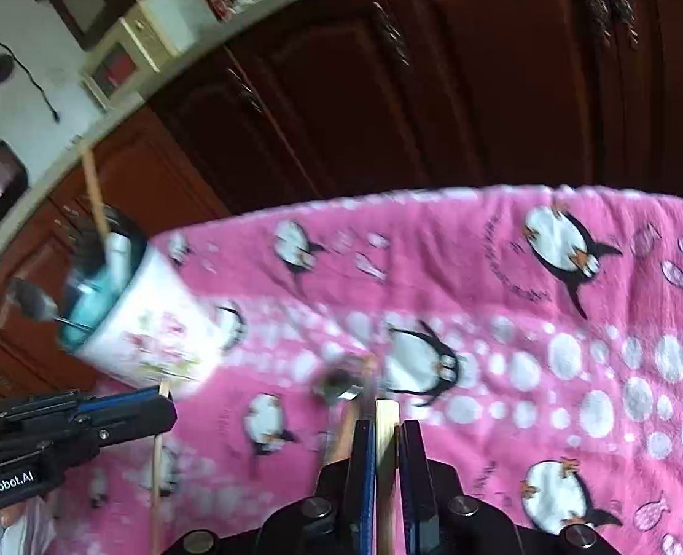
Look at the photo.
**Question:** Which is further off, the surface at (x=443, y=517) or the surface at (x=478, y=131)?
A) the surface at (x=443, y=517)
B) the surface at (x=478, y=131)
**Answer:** B)

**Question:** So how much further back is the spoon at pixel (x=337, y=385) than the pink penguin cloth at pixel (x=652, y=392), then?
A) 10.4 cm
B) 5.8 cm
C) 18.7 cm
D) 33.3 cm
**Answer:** A)

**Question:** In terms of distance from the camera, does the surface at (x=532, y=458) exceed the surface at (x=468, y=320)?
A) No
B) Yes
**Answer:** A)

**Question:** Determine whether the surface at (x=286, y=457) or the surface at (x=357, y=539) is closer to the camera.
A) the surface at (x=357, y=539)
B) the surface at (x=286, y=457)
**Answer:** A)

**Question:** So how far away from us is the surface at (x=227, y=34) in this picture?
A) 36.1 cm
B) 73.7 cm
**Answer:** B)

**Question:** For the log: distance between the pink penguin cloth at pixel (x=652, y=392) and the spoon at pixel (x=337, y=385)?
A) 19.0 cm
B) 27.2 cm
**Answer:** A)

